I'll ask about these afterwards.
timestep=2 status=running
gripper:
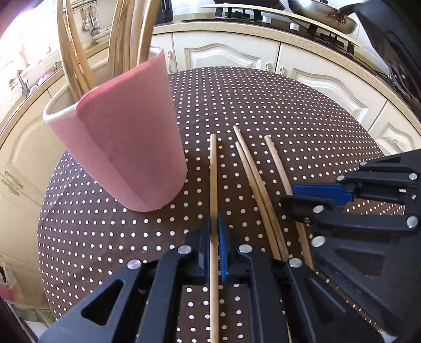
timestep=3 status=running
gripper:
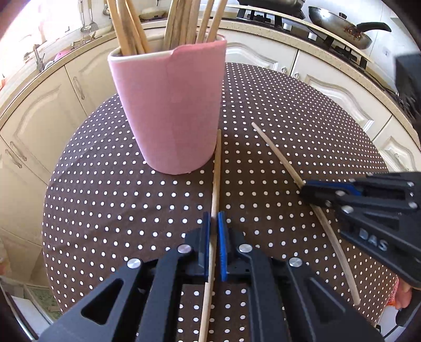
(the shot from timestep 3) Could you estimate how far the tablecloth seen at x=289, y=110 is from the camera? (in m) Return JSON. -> {"result_m": 0.208}
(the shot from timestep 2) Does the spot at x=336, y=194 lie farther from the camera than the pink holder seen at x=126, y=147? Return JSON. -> {"result": true}
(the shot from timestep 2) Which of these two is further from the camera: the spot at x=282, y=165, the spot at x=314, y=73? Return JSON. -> {"result": "spot at x=314, y=73"}
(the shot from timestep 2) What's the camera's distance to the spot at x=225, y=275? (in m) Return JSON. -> {"result_m": 0.064}
